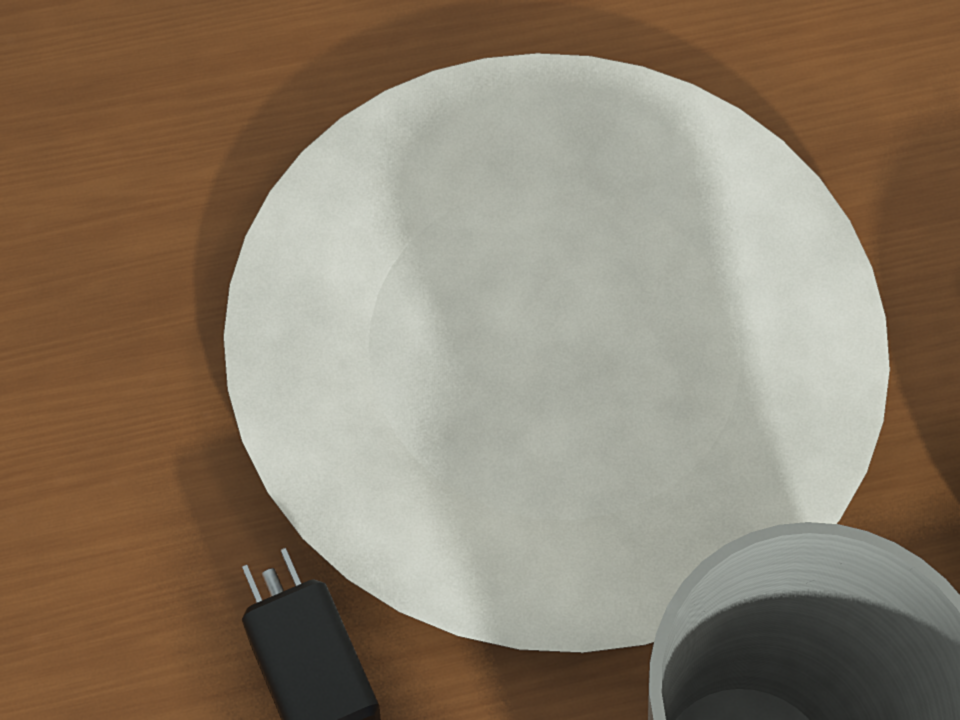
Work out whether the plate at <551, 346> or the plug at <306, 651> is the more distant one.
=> plate
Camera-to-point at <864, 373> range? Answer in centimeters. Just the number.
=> 54.6
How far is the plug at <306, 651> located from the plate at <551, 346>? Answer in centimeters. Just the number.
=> 14.3
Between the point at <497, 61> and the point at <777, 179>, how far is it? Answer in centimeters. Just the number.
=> 11.0
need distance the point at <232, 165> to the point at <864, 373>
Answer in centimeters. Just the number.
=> 23.5
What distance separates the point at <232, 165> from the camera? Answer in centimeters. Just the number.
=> 59.1
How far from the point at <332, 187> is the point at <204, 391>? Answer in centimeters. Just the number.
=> 8.5
